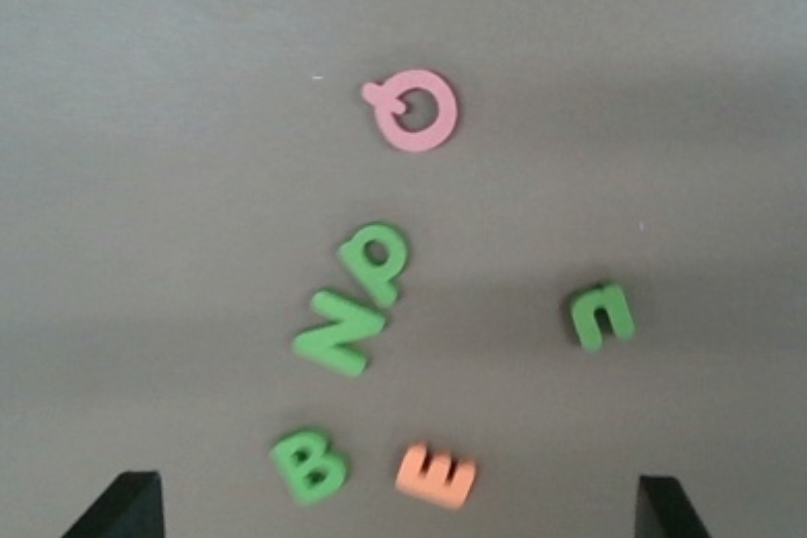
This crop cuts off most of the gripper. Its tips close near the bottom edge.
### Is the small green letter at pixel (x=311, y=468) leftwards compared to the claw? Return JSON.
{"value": true}

